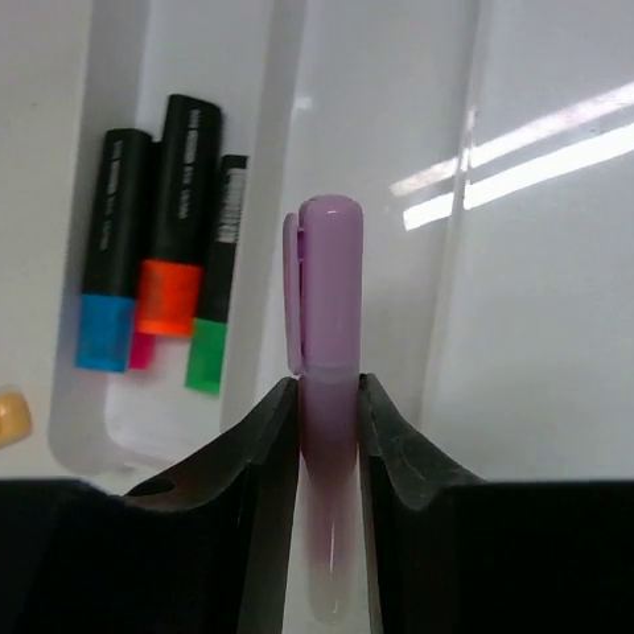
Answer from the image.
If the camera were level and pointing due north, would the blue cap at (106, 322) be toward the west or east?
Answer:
west
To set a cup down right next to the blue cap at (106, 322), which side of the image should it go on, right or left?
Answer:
left
